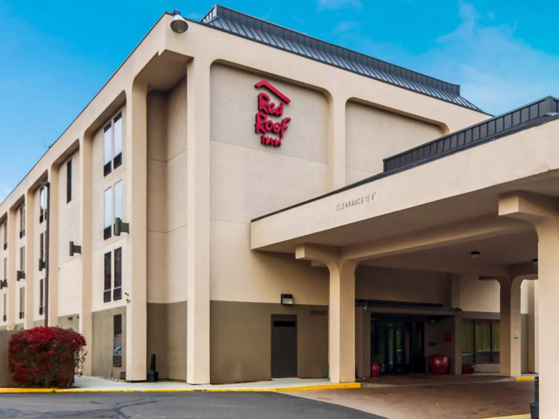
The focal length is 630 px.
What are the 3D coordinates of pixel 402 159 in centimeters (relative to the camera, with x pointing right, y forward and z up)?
(455, 2338, 184)

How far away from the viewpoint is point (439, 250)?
20.8 meters

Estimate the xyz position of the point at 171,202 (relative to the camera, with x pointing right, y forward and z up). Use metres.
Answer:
(-3.91, 22.70, 0.27)

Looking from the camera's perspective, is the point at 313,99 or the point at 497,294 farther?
the point at 497,294

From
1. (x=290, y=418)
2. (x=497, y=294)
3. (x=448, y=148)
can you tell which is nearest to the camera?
(x=290, y=418)

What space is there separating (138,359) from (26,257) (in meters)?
20.4

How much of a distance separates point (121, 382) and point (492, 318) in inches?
643

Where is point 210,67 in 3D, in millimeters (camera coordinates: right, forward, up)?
(-2338, 21250, 4801)

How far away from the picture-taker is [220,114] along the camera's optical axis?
21438mm

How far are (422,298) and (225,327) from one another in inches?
364

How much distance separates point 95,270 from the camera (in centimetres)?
2648

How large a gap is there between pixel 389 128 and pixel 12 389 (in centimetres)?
1706

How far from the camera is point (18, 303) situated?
40.8 metres

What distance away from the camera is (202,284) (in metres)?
20.1

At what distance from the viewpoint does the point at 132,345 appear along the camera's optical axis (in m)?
21.3

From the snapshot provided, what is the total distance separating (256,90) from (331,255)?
657 cm

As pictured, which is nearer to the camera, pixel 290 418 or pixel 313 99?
pixel 290 418

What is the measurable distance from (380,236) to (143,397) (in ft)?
26.6

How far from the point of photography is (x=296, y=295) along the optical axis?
22.4 m

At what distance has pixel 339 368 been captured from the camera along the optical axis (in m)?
20.3

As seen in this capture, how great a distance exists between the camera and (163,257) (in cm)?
2280

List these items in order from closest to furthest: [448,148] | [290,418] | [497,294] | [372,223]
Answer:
[290,418]
[372,223]
[448,148]
[497,294]

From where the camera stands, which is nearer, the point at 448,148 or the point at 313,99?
the point at 448,148
